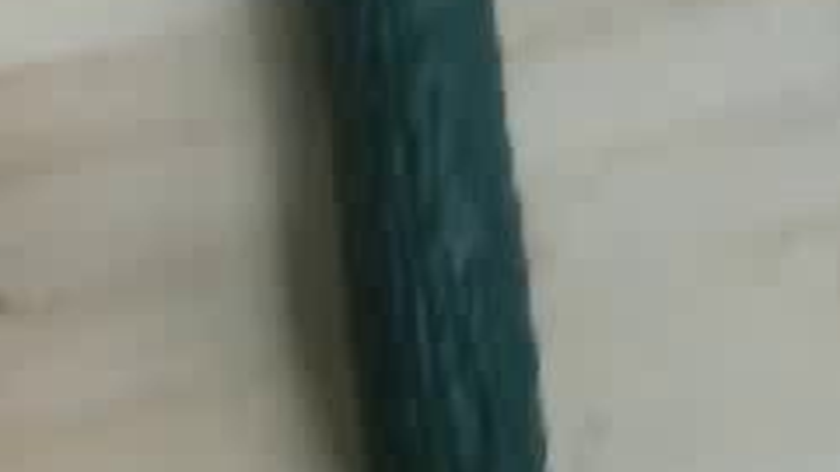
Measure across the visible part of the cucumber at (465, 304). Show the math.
Physical size ~ 3.6 cm
Opposite edges: (349, 320), (529, 296)
Apparent size = sqrt((529 - 349)**2 + (320 - 296)**2) = 182 px
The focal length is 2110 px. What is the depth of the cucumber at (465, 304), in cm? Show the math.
Depth = focal length * physical size / apparent size = 2110 * 3.6 / 182 = 41.7 cm
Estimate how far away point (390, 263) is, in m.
0.402
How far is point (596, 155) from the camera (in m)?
0.437
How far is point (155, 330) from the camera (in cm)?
42.4
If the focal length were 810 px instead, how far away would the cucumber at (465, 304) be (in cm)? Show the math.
Depth = focal length * physical size / apparent size = 810 * 3.6 / 182 = 16.0 cm
